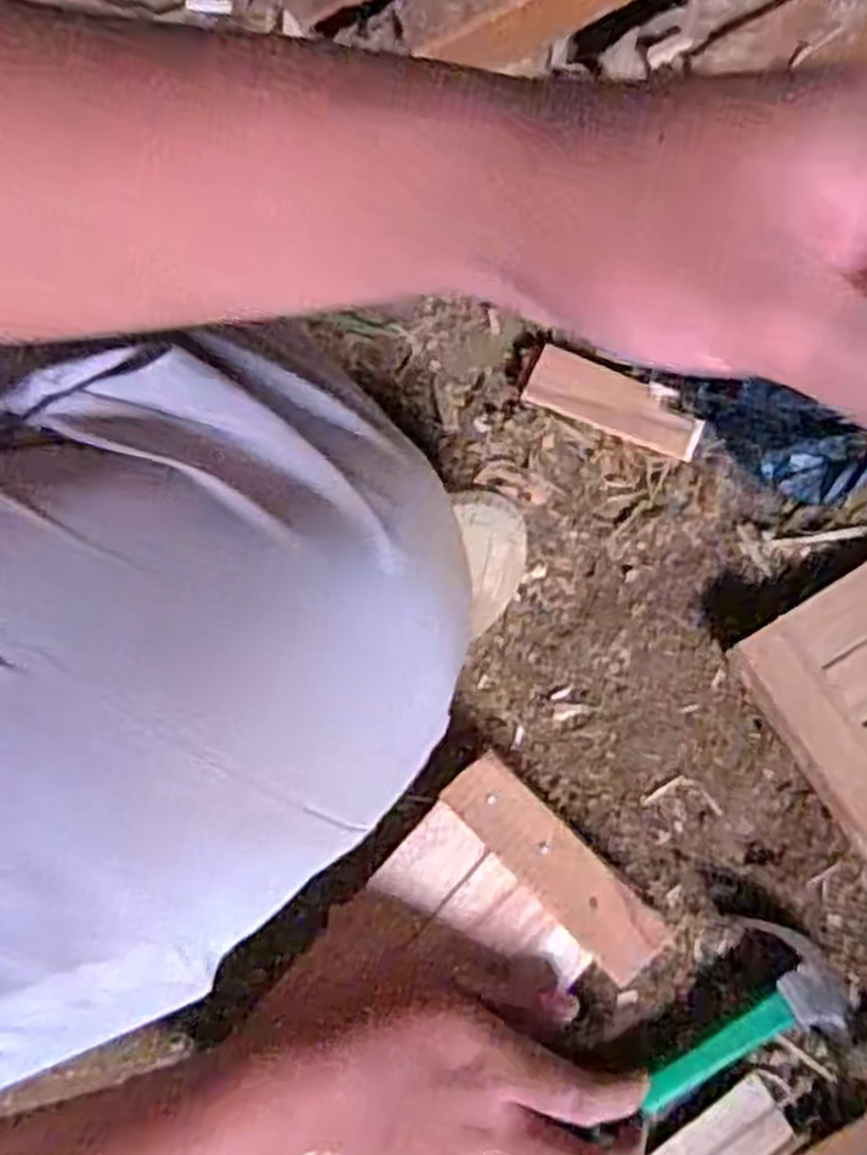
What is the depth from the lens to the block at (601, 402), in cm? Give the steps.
Edge pixels: (529, 370), (702, 441)
Actual size across the line of sight ~ 11.5 cm
Apparent size = sqrt((702 - 529)**2 + (441 - 370)**2) = 187 px
Focal length ~ 960 px
Depth = focal length * actual size / apparent size = 960 * 11.5 / 187 = 59.0 cm
